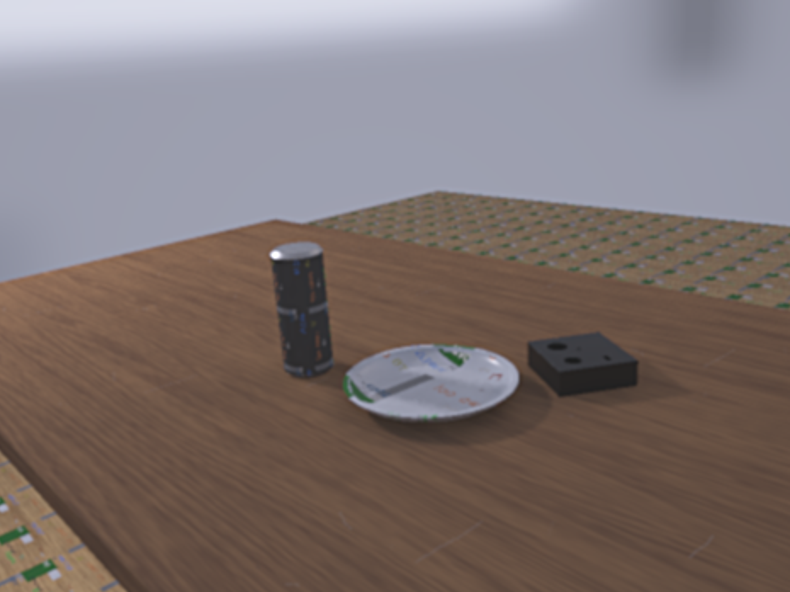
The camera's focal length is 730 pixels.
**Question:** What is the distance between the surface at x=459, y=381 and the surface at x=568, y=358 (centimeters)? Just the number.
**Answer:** 11

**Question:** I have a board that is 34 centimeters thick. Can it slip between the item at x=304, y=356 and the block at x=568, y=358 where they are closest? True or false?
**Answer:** false

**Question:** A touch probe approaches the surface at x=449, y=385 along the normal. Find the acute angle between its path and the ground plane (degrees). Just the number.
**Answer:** 90

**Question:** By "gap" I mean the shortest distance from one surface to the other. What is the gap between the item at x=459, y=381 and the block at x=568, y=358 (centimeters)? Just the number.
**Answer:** 3

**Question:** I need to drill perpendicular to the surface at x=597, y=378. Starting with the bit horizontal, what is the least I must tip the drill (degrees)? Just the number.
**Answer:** 0

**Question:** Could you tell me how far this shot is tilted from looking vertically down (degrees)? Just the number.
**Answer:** 72

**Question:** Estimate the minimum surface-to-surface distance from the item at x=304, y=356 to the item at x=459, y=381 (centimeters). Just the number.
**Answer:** 4

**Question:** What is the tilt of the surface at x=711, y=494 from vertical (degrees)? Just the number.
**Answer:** 90

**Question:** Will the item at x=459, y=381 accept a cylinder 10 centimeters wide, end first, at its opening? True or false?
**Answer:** true

